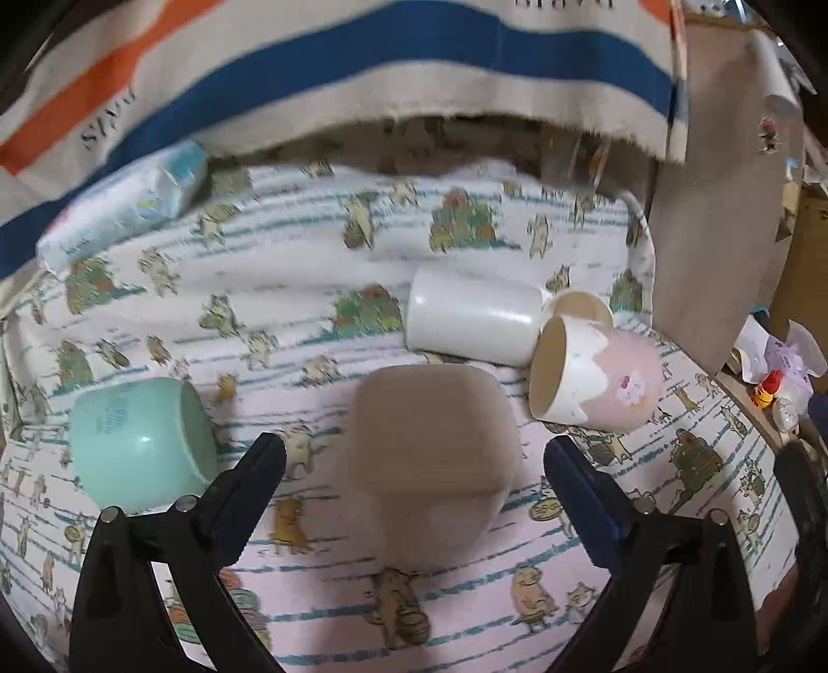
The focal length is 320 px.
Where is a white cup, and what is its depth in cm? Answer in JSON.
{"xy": [458, 314], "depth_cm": 25.9}
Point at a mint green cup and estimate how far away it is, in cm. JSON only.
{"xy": [153, 449], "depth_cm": 12.9}
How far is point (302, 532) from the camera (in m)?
0.165
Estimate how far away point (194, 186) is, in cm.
22.8
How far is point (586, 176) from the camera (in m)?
0.286
